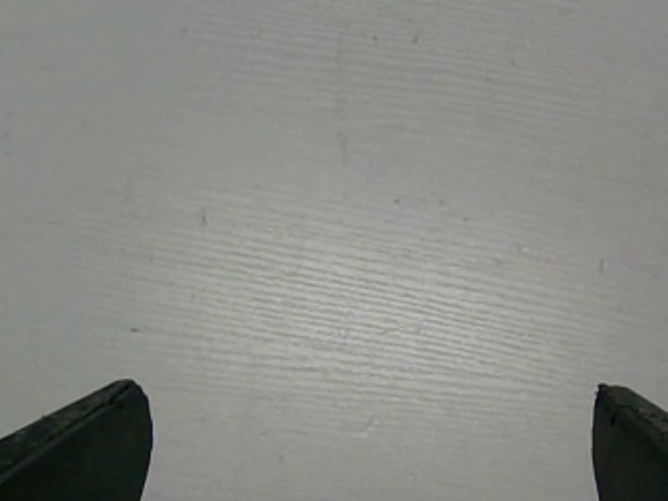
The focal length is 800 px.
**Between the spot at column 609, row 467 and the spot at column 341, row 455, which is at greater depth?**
spot at column 341, row 455

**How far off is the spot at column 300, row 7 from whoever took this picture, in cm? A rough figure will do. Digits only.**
35

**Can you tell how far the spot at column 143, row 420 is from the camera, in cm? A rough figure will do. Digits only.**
15

